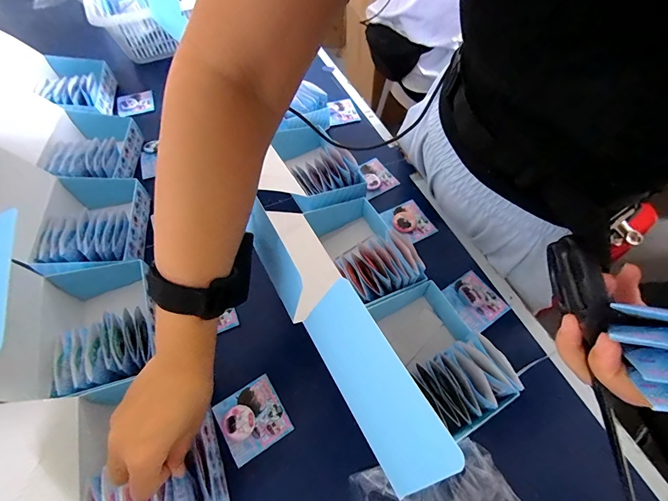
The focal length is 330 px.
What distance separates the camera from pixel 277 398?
382 mm

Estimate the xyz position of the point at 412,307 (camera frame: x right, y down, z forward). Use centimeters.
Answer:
(10.4, 7.5, 44.1)

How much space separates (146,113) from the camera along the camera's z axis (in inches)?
25.62

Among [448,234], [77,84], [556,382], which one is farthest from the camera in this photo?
[77,84]

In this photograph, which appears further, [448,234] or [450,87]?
[448,234]

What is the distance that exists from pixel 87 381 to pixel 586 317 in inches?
16.85

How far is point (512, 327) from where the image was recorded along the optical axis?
1.403ft

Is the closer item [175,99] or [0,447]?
[175,99]

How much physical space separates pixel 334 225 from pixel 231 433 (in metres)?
0.289

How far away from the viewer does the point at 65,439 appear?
29.5 centimetres

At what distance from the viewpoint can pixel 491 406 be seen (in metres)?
0.325

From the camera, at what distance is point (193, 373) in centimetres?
26.1

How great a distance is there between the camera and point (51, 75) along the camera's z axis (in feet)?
2.003

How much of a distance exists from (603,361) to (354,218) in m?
0.360

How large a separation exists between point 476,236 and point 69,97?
71.1cm

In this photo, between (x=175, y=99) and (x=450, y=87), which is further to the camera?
(x=450, y=87)

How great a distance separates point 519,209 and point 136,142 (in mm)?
594

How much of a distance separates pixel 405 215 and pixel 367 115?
25.9 cm

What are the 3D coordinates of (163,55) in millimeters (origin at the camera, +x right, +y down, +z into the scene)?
(-365, -419, 717)

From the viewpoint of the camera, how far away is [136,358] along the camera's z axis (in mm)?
349

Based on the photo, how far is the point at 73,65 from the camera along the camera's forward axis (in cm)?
66.0

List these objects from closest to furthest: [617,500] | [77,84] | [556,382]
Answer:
[617,500]
[556,382]
[77,84]

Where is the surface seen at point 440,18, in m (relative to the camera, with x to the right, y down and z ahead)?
(0.292, -0.634, 0.912)
